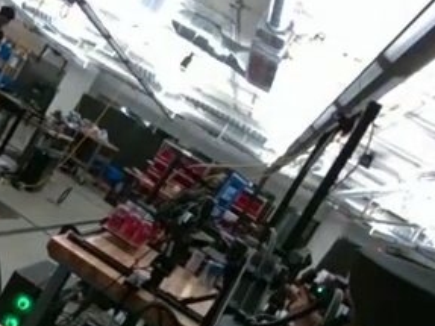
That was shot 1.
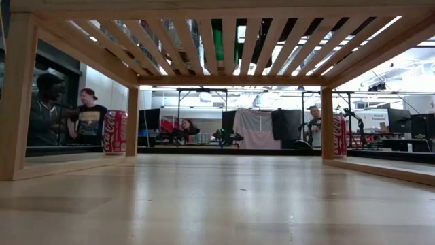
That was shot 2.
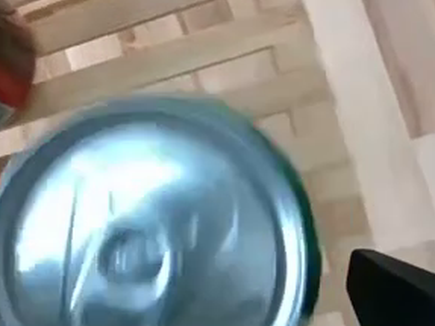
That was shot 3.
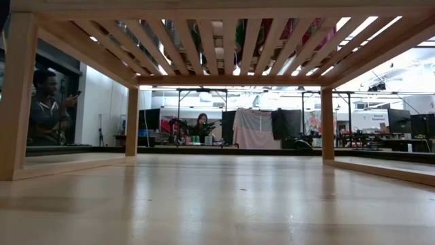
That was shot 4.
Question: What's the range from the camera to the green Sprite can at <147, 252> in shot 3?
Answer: Approximately 0.08 m.

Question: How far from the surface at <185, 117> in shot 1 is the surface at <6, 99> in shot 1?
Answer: Straight line: 2.06 m.

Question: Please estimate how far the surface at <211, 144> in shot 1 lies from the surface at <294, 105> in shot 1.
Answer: About 0.97 m.

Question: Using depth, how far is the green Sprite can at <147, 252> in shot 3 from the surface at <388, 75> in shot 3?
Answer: It's about 0.32 m.

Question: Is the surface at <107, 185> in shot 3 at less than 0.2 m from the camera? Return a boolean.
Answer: true

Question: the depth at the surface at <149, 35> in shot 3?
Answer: It's about 0.21 m away.

